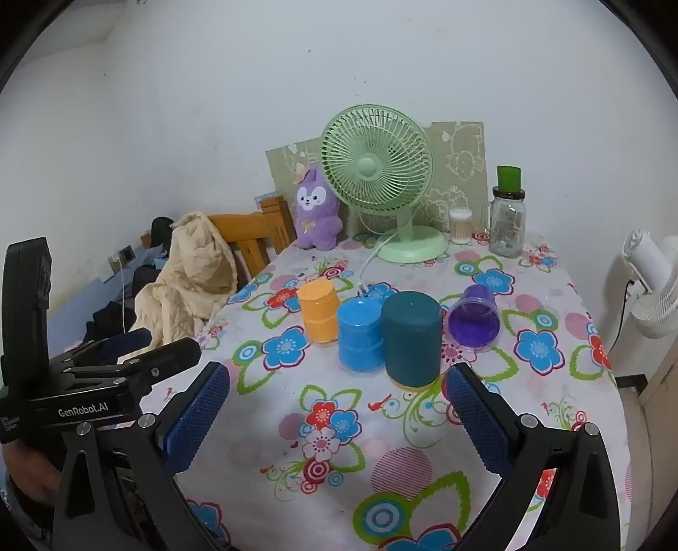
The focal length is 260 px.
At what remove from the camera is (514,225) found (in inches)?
17.08

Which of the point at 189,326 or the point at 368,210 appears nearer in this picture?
the point at 368,210

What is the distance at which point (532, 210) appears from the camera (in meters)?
0.51

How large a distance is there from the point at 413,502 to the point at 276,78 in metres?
0.91

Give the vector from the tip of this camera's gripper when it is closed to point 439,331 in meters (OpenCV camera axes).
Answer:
(0.099, 0.004, 0.111)

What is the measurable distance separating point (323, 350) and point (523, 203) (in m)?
0.48

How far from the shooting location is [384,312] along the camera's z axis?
0.843 feet

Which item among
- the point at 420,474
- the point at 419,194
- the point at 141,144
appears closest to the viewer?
the point at 420,474

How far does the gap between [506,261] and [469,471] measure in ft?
1.42

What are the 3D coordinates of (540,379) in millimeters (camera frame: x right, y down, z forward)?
(252, 110, 237)

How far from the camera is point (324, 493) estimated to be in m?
0.20

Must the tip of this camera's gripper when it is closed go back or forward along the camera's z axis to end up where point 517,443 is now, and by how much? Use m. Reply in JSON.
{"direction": "back", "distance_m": 0.074}

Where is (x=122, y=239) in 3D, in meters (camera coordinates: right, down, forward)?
(-1.282, -0.305, 1.153)

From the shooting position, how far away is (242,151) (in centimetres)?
71.4

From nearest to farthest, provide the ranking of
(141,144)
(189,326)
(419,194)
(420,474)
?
(420,474), (419,194), (189,326), (141,144)

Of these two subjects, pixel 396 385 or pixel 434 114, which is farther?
pixel 434 114

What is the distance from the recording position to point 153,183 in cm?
92.2

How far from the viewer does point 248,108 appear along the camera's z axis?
2.035ft

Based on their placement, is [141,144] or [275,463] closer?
[275,463]

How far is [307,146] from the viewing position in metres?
0.65

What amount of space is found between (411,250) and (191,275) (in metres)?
0.68

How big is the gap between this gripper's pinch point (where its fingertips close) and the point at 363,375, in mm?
210

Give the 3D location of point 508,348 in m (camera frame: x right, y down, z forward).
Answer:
(0.233, 0.079, 0.293)

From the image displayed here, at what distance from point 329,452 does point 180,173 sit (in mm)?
1076

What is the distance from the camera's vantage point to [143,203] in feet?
3.36

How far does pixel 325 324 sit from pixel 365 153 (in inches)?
11.65

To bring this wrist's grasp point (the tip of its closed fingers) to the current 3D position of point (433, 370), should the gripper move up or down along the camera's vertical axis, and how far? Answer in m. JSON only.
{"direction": "down", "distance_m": 0.052}
